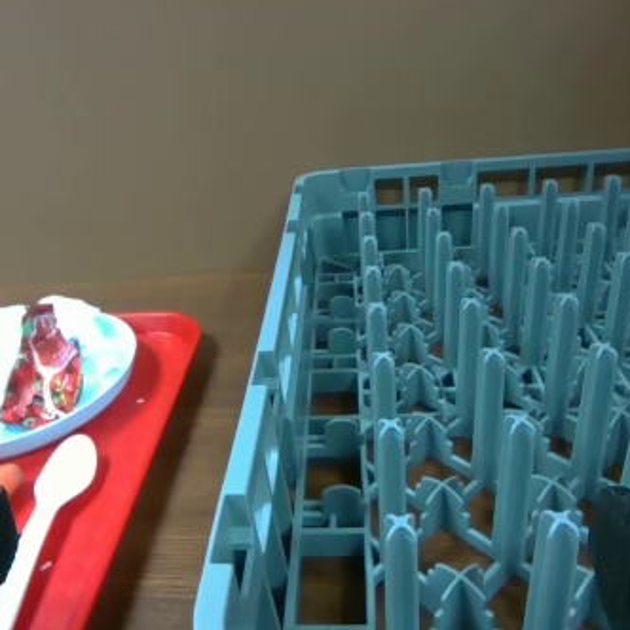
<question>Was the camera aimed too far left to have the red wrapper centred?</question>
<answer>no</answer>
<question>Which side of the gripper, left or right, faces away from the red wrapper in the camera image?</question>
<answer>right</answer>
